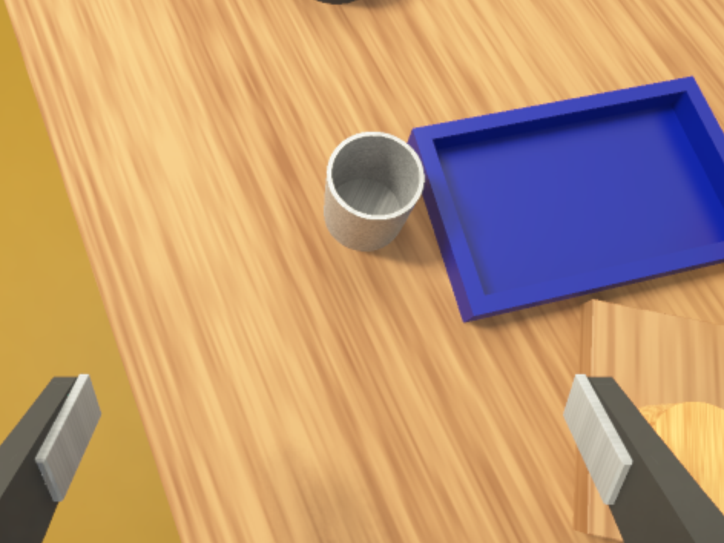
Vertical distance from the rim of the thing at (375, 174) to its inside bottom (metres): 0.034
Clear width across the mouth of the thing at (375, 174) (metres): 0.031
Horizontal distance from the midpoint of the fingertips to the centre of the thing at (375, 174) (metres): 0.079
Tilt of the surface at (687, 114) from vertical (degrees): 1
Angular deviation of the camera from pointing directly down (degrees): 18
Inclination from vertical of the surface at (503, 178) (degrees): 90
